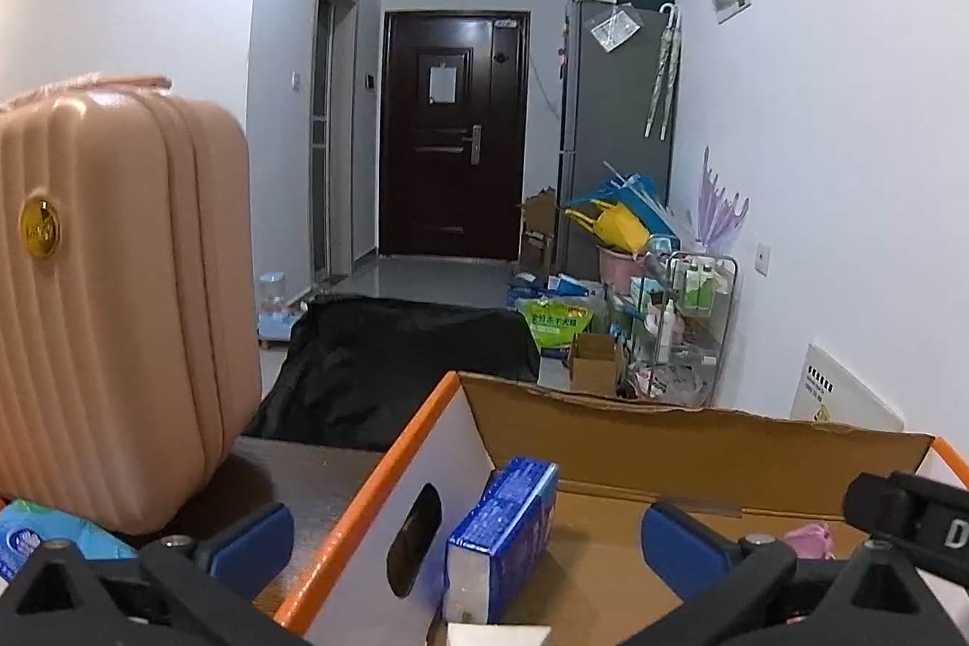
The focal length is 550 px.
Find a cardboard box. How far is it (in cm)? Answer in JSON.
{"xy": [596, 358], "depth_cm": 204.2}
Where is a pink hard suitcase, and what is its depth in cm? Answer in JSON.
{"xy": [75, 361], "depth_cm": 20.3}
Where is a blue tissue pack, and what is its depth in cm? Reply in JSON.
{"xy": [498, 543], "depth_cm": 20.9}
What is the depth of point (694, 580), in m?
0.11
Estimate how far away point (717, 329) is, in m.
1.71
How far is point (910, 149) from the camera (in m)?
0.72
